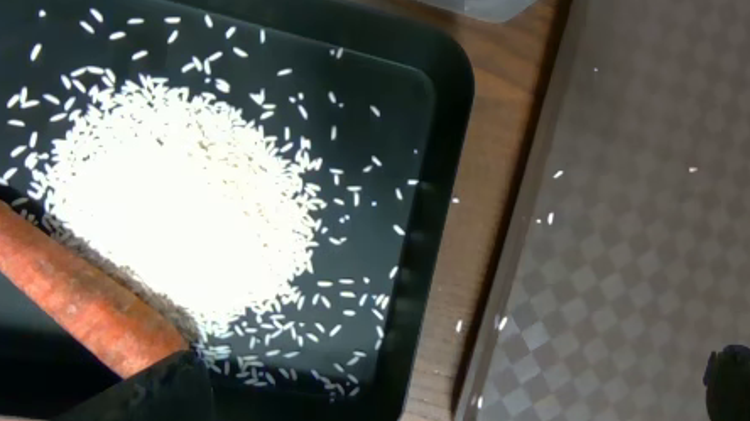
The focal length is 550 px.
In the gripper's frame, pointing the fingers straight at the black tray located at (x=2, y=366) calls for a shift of 194 mm left and 101 mm down.
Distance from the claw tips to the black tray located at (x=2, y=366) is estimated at 242 mm.
